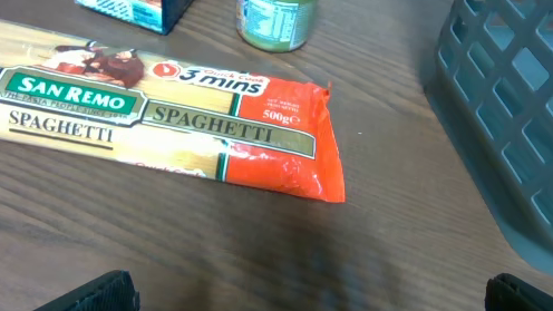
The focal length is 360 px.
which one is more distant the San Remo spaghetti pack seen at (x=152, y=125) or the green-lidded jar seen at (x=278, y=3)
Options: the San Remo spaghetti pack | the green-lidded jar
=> the green-lidded jar
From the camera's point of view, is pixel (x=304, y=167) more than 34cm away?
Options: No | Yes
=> No
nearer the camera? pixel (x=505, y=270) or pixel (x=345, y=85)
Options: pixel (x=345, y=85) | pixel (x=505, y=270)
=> pixel (x=505, y=270)
